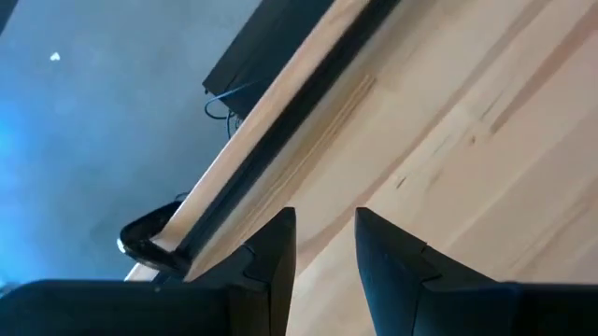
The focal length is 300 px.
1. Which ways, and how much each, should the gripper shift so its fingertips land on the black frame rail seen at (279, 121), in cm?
left 3.0, up 0.2 and forward 18.2
